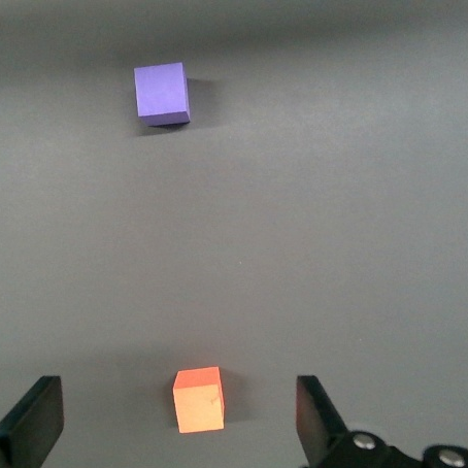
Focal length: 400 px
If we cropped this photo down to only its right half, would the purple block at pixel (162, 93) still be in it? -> No
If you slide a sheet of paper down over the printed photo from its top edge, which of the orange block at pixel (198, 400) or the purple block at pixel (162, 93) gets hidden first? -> The purple block
